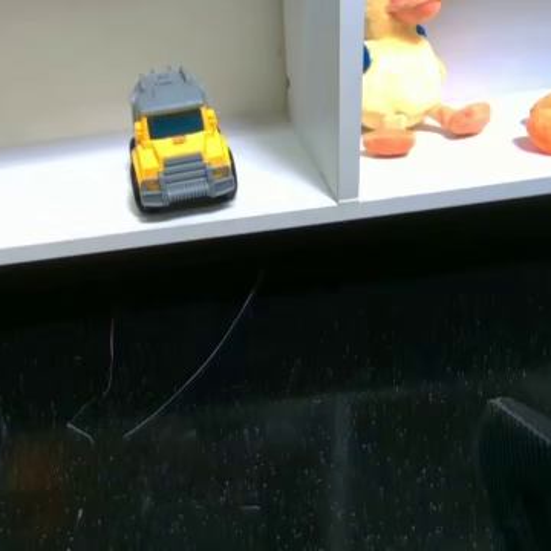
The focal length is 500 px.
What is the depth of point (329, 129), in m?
0.30
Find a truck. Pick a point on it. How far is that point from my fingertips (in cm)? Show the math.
Where the fingertips would meet: pixel (210, 460), depth ≈ 9.6 cm
Truck: pixel (184, 170), depth ≈ 28.4 cm
Ahead = object depth - fingertip depth = 28.4 - 9.6 = 18.8 cm
Right of the fingertips ≈ -1.5 cm
Down from the fingertips ≈ -9.6 cm
Straight-line distance = √(ahead² + right² + down²) = √(18.8² + (-1.5)² + (-9.6)²) = 21.2 cm
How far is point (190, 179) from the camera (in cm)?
28.7
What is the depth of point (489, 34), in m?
0.40
